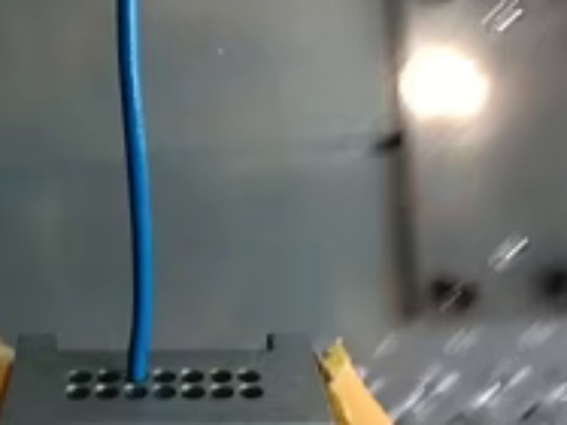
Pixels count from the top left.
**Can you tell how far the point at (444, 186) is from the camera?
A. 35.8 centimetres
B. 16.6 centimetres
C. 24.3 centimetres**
C

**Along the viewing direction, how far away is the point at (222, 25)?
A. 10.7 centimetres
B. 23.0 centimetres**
B

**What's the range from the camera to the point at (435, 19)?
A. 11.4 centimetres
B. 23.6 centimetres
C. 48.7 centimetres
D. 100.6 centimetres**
B

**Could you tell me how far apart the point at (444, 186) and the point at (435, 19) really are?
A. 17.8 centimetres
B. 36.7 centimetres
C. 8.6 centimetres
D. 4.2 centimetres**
D

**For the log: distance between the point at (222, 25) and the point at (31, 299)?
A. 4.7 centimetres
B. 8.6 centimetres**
B

